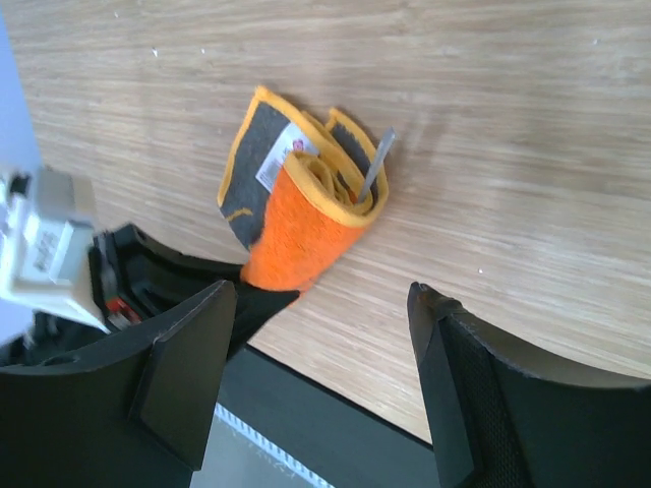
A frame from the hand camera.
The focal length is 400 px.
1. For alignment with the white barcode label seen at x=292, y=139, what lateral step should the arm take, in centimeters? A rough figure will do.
left by 2
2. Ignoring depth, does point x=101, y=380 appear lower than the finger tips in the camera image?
yep
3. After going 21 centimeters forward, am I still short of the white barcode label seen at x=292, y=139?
nope
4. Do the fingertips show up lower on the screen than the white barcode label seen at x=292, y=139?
yep
